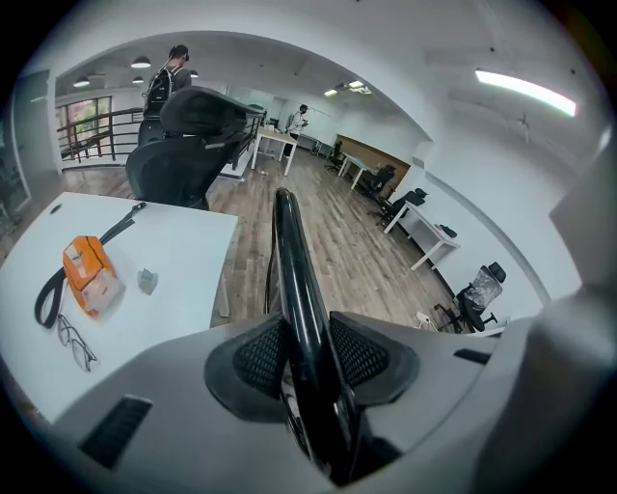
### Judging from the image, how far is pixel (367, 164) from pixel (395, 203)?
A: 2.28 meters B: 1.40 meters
A: 2.28 meters

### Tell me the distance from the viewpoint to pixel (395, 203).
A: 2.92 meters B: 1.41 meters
A: 2.92 meters

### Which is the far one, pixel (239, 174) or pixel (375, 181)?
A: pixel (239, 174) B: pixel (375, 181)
B: pixel (375, 181)

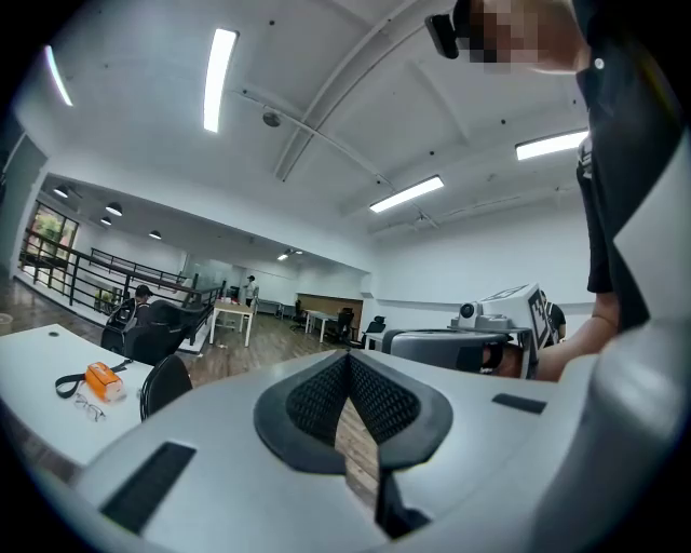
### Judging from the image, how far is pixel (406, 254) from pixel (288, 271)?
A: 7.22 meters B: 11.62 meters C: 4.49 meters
C: 4.49 meters

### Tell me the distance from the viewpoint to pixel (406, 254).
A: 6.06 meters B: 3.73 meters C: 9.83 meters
B: 3.73 meters

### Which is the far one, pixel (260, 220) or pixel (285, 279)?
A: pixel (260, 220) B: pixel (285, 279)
B: pixel (285, 279)

